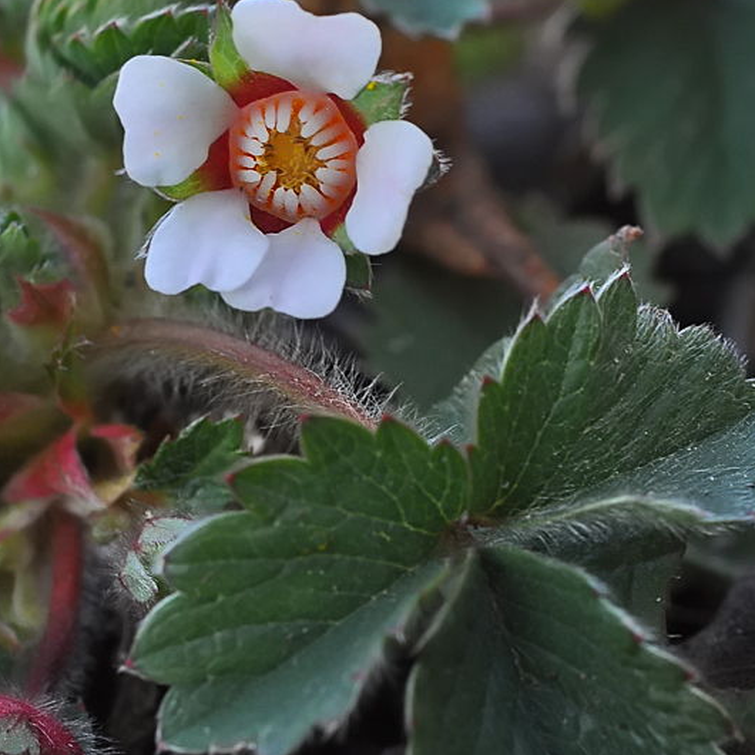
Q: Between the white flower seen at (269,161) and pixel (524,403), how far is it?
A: 1.4 cm
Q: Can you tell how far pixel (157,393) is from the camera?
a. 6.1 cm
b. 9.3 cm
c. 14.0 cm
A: b
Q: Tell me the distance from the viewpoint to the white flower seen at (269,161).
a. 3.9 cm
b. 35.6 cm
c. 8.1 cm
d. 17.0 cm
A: c
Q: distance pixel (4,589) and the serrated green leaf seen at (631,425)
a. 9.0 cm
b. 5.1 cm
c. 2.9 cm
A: c
